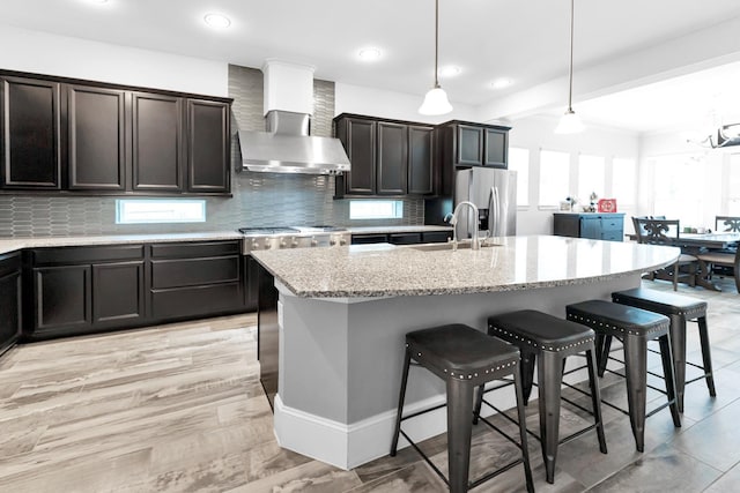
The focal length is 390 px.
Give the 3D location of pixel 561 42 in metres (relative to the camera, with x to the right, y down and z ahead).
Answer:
(1.89, -2.02, 3.81)

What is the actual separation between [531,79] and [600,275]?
4.04 m

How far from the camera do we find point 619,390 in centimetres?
245

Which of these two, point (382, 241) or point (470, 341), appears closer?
point (470, 341)

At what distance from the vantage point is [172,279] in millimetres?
3725

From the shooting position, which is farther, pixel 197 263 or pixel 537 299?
pixel 197 263

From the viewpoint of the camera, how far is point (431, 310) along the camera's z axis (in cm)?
189

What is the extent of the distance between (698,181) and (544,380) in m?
8.99

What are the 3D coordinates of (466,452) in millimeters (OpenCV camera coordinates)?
(350, 745, 1398)

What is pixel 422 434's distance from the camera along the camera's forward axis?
193 centimetres

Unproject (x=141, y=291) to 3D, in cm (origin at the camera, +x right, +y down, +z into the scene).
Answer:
(-213, 42, 360)

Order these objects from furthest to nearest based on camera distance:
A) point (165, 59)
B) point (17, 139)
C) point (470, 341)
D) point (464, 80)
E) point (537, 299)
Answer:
point (464, 80) > point (165, 59) > point (17, 139) > point (537, 299) > point (470, 341)

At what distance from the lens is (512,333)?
1776mm

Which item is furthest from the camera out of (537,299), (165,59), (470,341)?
(165,59)

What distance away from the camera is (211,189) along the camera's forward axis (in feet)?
13.4

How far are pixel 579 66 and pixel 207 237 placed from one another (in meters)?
4.55

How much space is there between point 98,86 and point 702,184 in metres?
10.2

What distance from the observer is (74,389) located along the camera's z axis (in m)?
2.47

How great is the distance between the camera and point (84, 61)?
3797mm

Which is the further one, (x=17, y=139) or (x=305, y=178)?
(x=305, y=178)

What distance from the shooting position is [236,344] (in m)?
3.27

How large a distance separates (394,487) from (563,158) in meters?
7.43

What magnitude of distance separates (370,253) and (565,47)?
10.7ft
